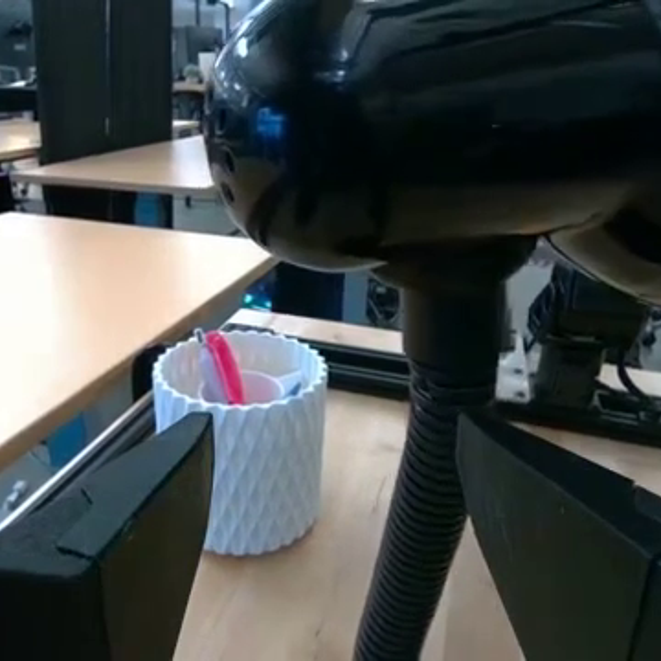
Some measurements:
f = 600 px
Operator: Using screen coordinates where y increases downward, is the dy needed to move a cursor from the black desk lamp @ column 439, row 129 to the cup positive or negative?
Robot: Positive
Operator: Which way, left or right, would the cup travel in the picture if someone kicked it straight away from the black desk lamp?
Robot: Left
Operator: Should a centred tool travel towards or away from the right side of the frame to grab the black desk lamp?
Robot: Towards
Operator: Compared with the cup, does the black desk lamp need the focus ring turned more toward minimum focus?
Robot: Yes
